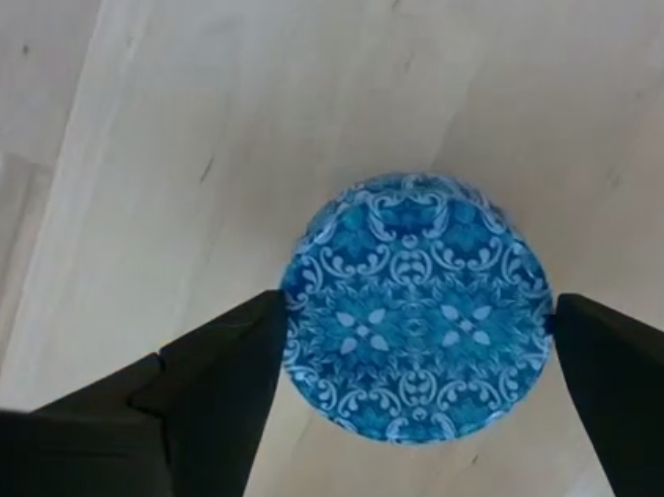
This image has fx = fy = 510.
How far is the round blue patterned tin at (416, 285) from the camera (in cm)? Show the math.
Real size ~ 6.3 cm
Edges: (416, 175), (416, 442)
Size in the image = 442 - 175 = 267 px
Depth = focal length * real size / size in the image = 510 * 6.3 / 267 = 12.0 cm
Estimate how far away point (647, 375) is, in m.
0.07
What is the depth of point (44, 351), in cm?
15.3
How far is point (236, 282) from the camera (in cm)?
14.8
